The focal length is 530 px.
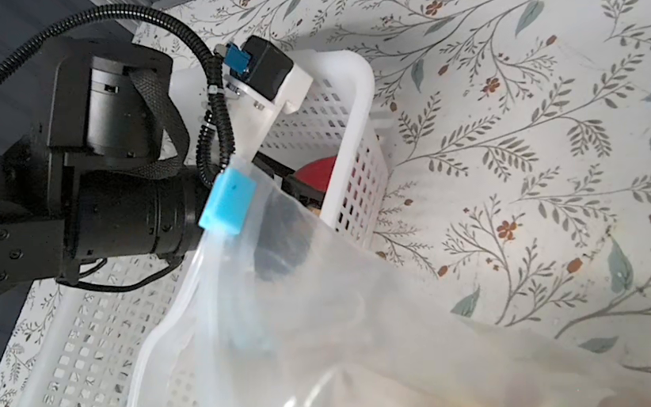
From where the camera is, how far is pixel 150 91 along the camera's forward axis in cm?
29.4

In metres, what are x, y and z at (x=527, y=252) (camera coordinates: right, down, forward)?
(0.130, 0.029, 0.359)

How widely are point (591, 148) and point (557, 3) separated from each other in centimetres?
12.1

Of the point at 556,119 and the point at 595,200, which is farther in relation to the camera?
the point at 556,119

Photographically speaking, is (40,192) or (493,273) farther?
(493,273)

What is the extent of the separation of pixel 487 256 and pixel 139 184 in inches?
9.21

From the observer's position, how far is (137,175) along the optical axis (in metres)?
0.319

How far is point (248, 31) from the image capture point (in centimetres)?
64.7

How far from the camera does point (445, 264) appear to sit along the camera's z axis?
0.388m

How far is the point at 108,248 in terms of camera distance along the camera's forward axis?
1.032 ft

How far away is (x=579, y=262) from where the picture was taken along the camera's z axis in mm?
339

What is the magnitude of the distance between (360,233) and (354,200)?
0.031m

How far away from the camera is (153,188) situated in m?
0.331

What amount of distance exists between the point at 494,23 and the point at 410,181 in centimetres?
14.1

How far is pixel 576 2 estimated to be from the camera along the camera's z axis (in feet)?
1.326

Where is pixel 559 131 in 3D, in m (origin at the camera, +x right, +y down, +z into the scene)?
(0.160, -0.048, 0.376)
